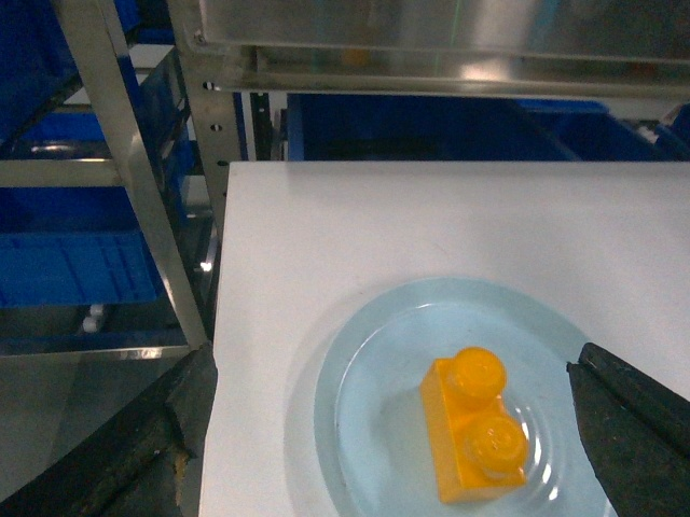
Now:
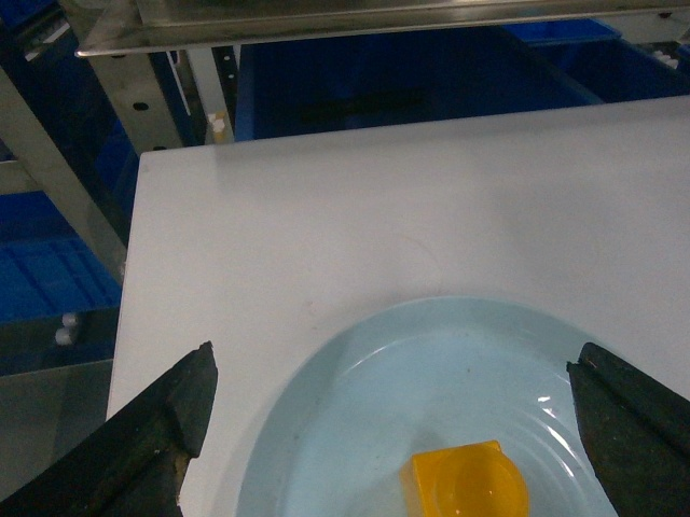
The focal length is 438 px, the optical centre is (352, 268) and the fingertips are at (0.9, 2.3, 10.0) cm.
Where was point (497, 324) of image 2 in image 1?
[492, 301]
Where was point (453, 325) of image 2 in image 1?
[460, 299]
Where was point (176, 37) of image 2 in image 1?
[284, 83]
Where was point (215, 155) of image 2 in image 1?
[286, 168]
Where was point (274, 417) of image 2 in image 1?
[337, 343]
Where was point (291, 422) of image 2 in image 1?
[346, 351]
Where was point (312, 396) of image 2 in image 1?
[360, 335]
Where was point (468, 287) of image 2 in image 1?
[471, 276]
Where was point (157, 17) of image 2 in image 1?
[269, 69]
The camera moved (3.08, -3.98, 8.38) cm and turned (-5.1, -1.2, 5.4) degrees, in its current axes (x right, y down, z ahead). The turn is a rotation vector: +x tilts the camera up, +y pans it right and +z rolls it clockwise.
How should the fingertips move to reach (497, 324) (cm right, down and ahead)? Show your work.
Same point in image 1: (492, 301)
Lens distortion: small
Corrected for the turn = (492, 301) rotated by (5.1, 1.2, -5.4) degrees = (503, 248)
Disparity in y = 248 - 324 = -76 px
Pixels from centre = 248 - 268 = -20 px
Depth = (focal length * move down - pixels from centre * move ahead) / disparity = (438 * (-3.98) - (-20) * 8.38) / (-76) = (-1743.24 - (-167.6)) / (-76) = -1575.64 / (-76) = 20.7 cm
Right of the camera = (x - centre x) * depth / focal length = (497 - 352) * 20.7 / 438 = 6.9 cm
Down from the camera = (y - centre y) * depth / focal length = (324 - 268) * 20.7 / 438 = 2.6 cm
From the fingertips = (right, down, depth) - fingertips = (6.9, 2.6, 20.7) - (0.9, 2.3, 10.0) = (6.0, 0.3, 10.7) cm
Between the fingers? no
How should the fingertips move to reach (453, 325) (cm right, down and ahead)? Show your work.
Same point in image 1: (460, 299)
Lens distortion: small
Corrected for the turn = (460, 299) rotated by (5.1, 1.2, -5.4) degrees = (470, 249)
Disparity in y = 249 - 325 = -76 px
Pixels from centre = 249 - 268 = -19 px
Depth = (focal length * move down - pixels from centre * move ahead) / disparity = (438 * (-3.98) - (-19) * 8.38) / (-76) = (-1743.24 - (-159.22)) / (-76) = -1584.02 / (-76) = 20.8 cm
Right of the camera = (x - centre x) * depth / focal length = (453 - 352) * 20.8 / 438 = 4.8 cm
Down from the camera = (y - centre y) * depth / focal length = (325 - 268) * 20.8 / 438 = 2.7 cm
From the fingertips = (right, down, depth) - fingertips = (4.8, 2.7, 20.8) - (0.9, 2.3, 10.0) = (3.9, 0.4, 10.8) cm
Between the fingers? no
